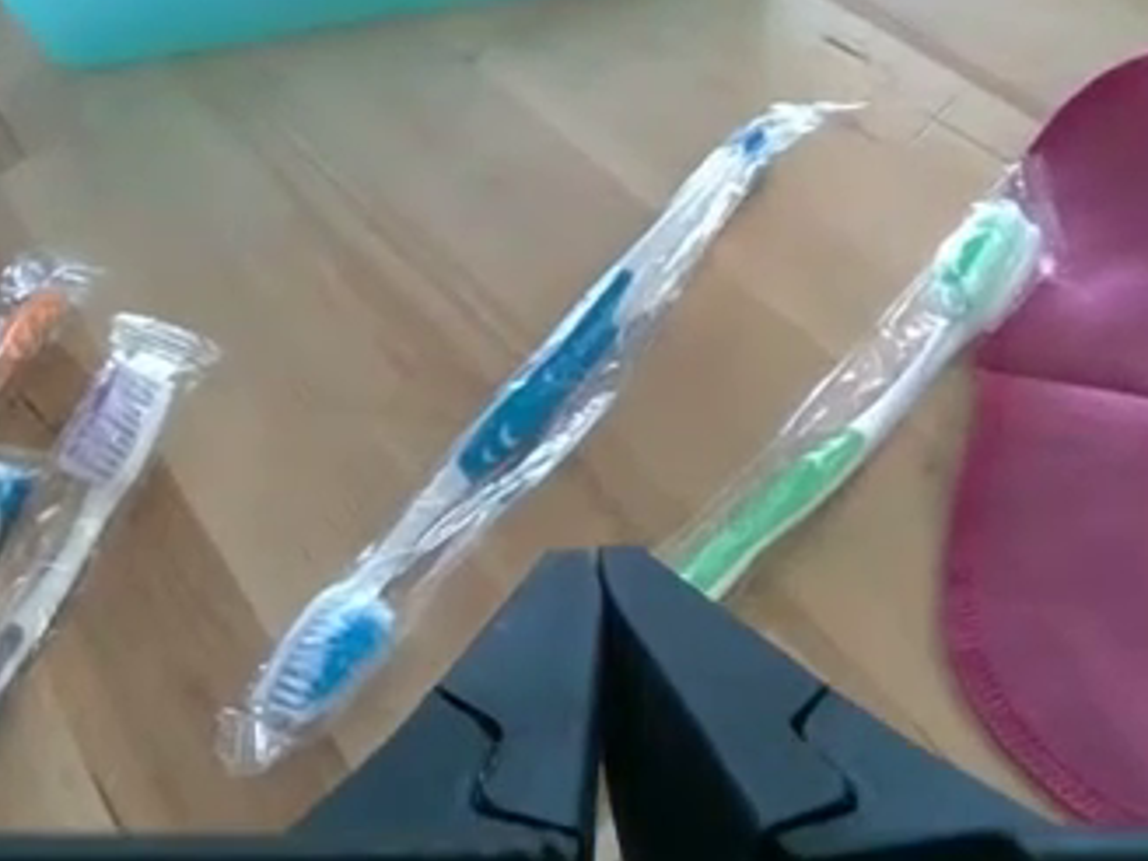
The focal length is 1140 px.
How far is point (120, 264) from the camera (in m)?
0.31
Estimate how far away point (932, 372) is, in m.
0.24
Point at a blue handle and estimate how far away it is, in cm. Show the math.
Pixel: (523, 414)
Edges: (466, 477), (618, 312)
Size in the image = sqrt((618 - 466)^2 + (477 - 312)^2) = 224 px
True size ≈ 5.2 cm
Distance = focal length * true size / size in the image = 1140 * 5.2 / 224 = 26.5 cm
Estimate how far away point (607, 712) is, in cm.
8.6
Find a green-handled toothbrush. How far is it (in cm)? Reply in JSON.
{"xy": [981, 271], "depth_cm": 24.3}
